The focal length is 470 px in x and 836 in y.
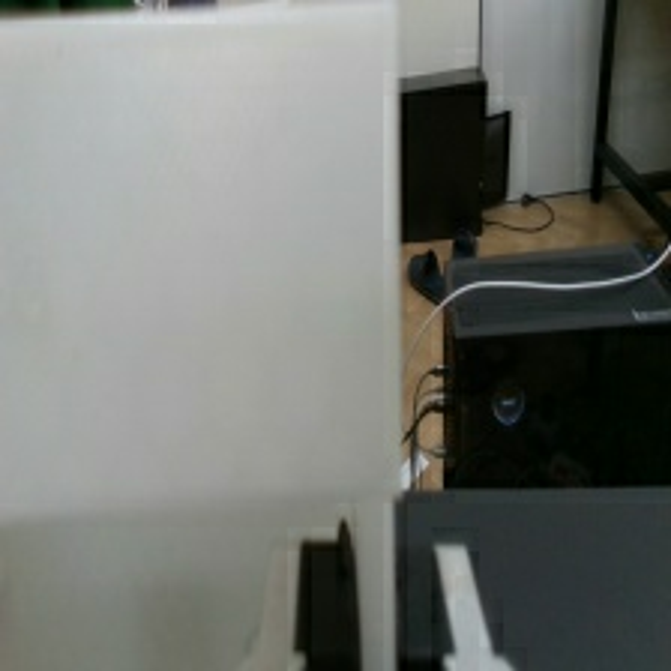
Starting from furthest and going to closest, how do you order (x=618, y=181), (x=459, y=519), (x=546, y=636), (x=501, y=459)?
(x=618, y=181)
(x=501, y=459)
(x=459, y=519)
(x=546, y=636)

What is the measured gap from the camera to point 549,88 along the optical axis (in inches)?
93.40

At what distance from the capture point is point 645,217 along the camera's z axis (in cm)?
224.3

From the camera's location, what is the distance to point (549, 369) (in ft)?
2.96

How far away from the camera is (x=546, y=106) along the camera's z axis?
7.863 feet

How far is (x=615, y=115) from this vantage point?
2.33 m

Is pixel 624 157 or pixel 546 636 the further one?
pixel 624 157

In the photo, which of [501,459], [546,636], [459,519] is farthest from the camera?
[501,459]

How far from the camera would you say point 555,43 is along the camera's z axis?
2.32 meters

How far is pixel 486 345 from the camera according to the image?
90.5 centimetres

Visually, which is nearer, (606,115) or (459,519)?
(459,519)

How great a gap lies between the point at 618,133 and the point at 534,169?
1.276ft

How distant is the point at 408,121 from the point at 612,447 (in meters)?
1.57

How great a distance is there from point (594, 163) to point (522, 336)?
72.95 inches

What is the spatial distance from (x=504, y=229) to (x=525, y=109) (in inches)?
14.52

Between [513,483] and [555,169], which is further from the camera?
[555,169]

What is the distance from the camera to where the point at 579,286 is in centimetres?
93.7

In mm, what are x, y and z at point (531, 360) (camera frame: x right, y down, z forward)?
(364, 33, 903)

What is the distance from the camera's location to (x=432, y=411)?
1127mm

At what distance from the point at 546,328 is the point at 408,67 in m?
1.74

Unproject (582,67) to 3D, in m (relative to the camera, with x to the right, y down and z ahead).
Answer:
(1.189, -0.726, 2.333)

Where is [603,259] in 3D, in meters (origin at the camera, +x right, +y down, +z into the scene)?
(0.548, -0.083, 0.990)

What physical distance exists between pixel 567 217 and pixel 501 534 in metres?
2.37
